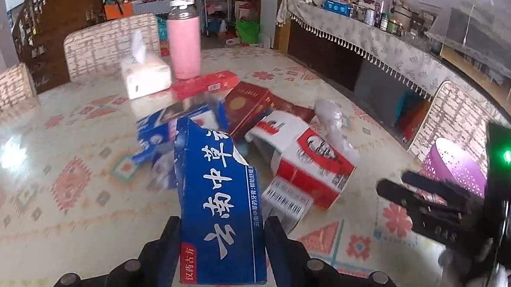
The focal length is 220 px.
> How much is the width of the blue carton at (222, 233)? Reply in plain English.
To grasp the blue carton at (222, 233), the gripper must open about 0.046 m.
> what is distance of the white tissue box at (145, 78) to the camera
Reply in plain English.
Judging by eye, the white tissue box at (145, 78) is 0.411 m from the camera.
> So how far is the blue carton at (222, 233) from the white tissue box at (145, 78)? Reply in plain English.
The blue carton at (222, 233) and the white tissue box at (145, 78) are 0.398 m apart.
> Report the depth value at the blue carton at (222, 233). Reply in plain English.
The camera is separated from the blue carton at (222, 233) by 0.112 m.
